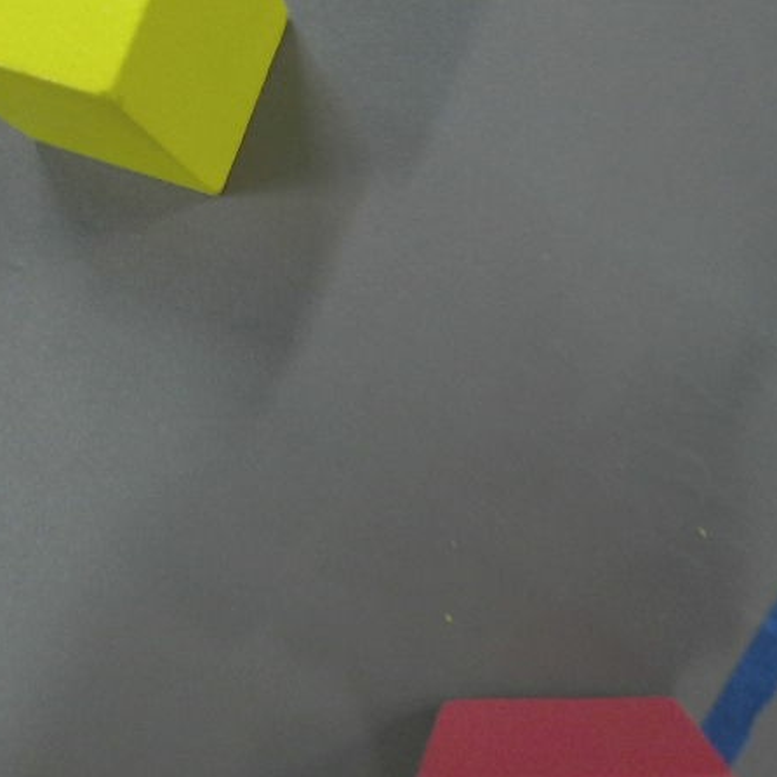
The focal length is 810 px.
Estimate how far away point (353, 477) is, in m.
0.186
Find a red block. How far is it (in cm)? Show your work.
Location: (616, 751)
Edge pixels: (426, 751), (715, 751)
Size in the image = 715 - 426 = 289 px
Physical size ≈ 5.0 cm
Distance from the camera = focal length * physical size / size in the image = 810 * 5.0 / 289 = 14.0 cm
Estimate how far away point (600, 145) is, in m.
0.191
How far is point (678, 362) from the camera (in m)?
0.185
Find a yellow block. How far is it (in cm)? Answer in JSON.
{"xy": [132, 70], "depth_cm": 14.8}
